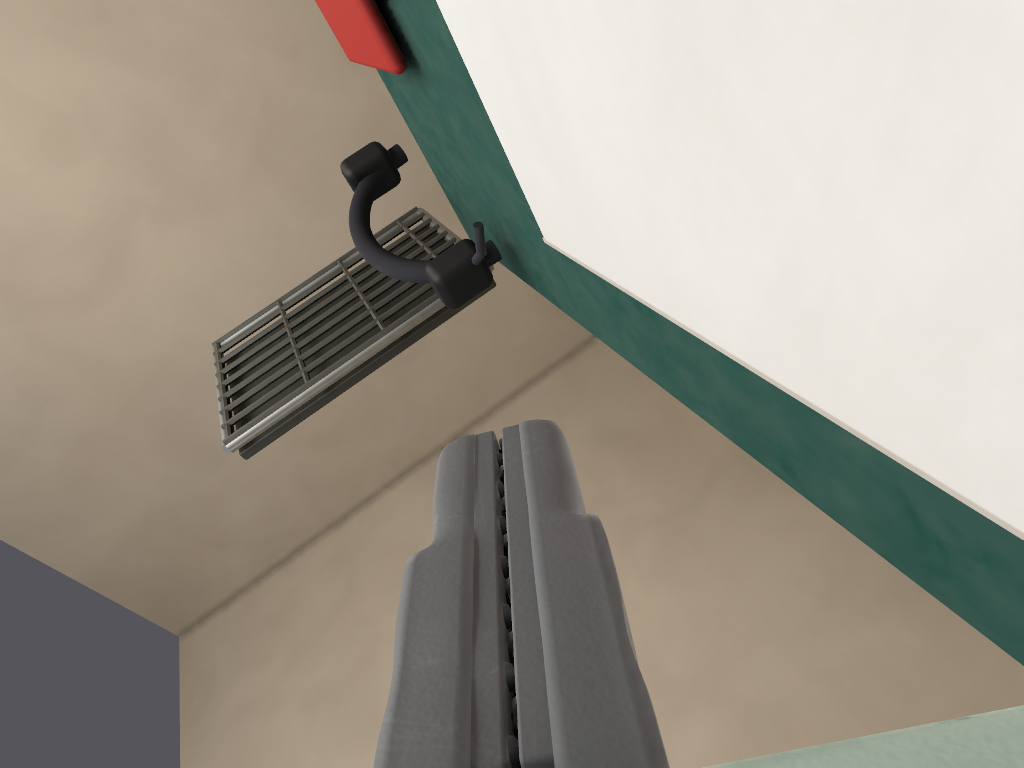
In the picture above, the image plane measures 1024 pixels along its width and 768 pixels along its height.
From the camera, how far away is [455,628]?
70 mm

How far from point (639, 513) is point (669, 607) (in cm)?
38.0

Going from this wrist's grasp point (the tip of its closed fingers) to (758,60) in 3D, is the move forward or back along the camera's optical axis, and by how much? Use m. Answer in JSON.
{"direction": "forward", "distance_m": 0.074}

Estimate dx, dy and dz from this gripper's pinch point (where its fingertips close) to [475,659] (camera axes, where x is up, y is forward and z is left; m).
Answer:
(-0.027, -0.068, 0.002)

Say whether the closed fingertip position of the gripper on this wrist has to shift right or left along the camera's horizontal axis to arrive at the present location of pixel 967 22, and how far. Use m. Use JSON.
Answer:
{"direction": "right", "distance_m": 0.111}

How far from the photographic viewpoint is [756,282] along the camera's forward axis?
0.30 m

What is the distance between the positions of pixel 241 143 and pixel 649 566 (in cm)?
198.4

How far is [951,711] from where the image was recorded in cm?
152.7

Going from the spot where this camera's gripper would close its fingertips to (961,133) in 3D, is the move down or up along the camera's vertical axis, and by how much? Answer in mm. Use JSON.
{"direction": "up", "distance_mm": 71}

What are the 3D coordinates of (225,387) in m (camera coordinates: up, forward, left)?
(-0.006, 1.080, 0.507)

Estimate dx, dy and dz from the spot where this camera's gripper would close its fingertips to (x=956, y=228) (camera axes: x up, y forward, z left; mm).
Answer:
(50, 48, -135)

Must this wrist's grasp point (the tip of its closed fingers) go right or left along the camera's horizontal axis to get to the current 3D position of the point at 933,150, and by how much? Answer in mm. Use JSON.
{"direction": "right", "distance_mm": 122}

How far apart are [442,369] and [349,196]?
868mm

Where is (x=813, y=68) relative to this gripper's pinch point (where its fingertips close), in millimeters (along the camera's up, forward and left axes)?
(102, 57, -97)

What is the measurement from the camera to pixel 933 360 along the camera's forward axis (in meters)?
0.23

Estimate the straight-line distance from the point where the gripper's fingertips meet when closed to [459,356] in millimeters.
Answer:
2664

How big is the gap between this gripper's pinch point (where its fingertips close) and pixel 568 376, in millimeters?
2844

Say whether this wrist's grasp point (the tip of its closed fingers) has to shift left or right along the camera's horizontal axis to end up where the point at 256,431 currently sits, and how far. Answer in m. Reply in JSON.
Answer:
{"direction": "left", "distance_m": 0.398}

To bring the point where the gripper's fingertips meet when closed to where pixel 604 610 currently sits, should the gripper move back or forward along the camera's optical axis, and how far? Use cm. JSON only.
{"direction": "back", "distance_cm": 6.7}

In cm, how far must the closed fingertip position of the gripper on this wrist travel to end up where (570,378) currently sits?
282.9
